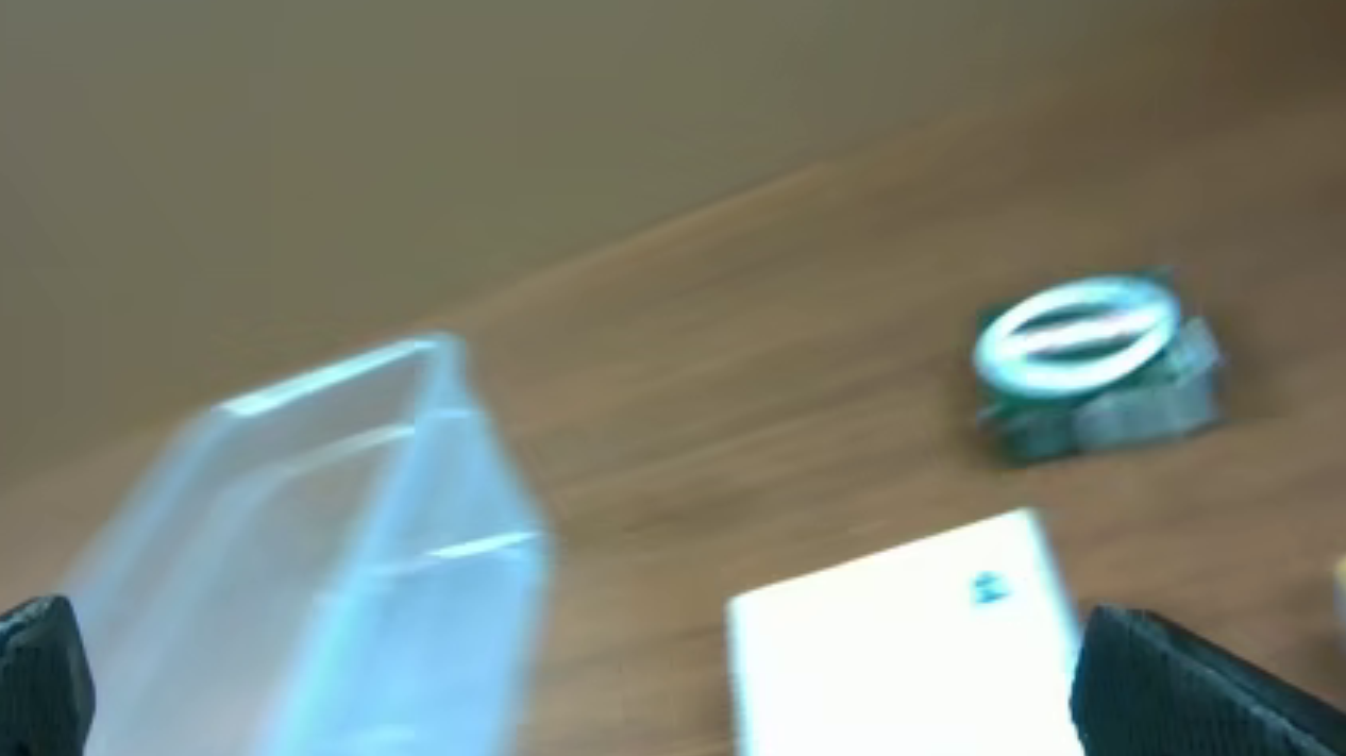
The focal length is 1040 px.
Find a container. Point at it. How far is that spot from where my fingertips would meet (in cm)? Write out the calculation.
Where the fingertips would meet: at (607, 654), depth ≈ 9.5 cm
Container: at (275, 601), depth ≈ 43.8 cm
Ahead = object depth − fingertip depth = 43.8 − 9.5 = 34.3 cm
Right of the fingertips ≈ -14.2 cm
Down from the fingertips ≈ 10.4 cm
Total distance = √(ahead² + right² + down²) = √(34.3² + (-14.2)² + 10.4²) = 38.6 cm
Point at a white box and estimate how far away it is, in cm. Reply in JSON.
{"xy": [907, 649], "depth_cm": 25.5}
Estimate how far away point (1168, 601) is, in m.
0.279
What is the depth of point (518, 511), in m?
0.411
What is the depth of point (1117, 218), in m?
0.434
